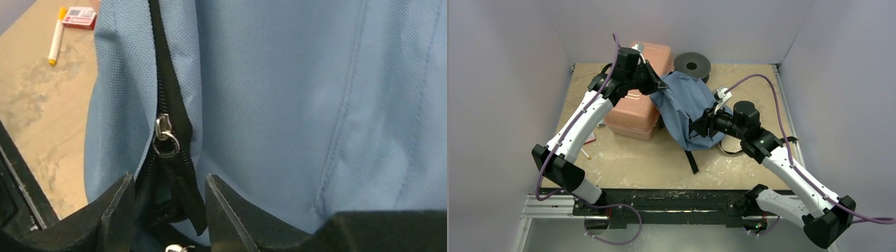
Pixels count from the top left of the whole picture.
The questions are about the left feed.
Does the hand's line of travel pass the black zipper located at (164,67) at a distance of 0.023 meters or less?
nope
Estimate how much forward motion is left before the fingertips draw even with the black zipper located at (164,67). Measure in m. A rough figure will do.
0.03 meters
